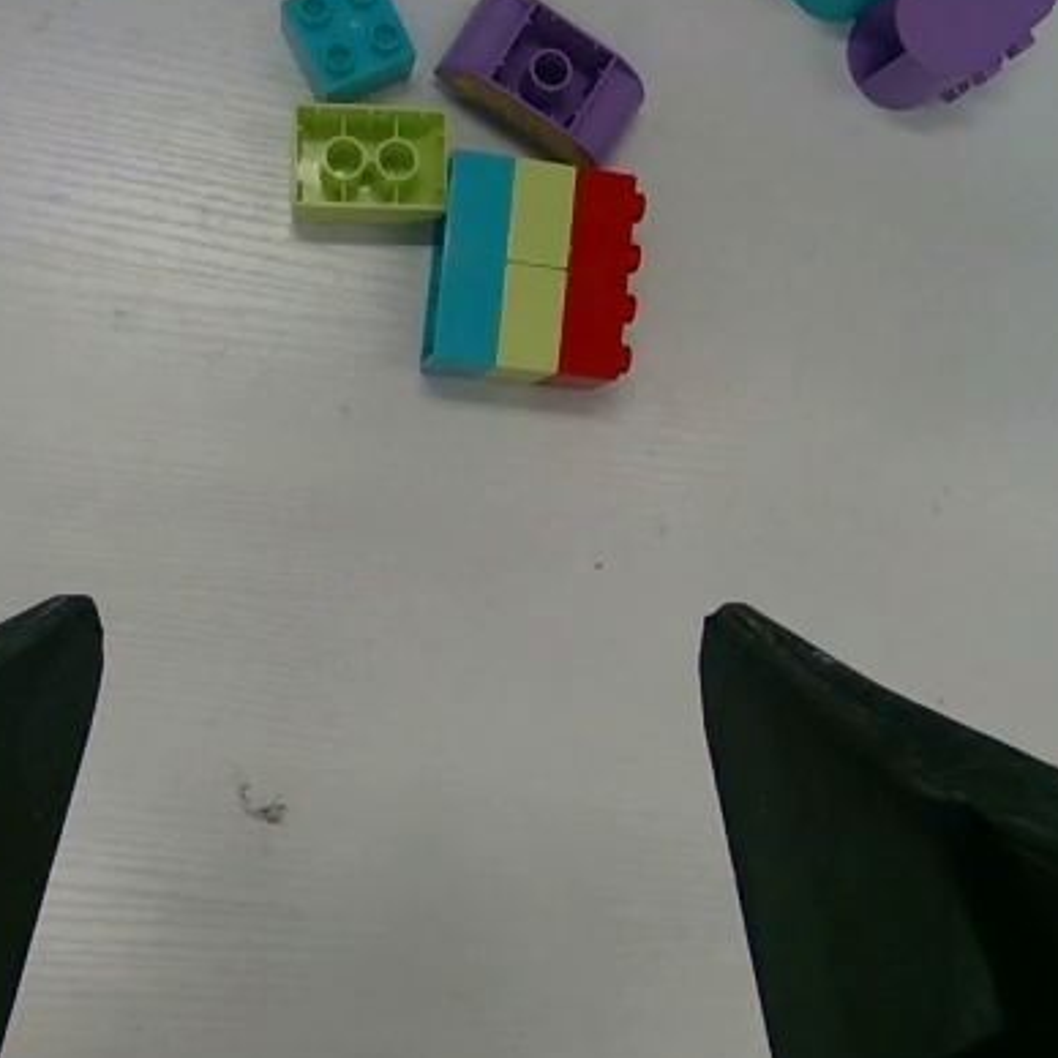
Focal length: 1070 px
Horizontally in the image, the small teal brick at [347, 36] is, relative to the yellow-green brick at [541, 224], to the left.
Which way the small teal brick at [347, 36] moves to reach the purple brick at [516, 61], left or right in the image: right.
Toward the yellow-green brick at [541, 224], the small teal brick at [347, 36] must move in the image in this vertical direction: down.
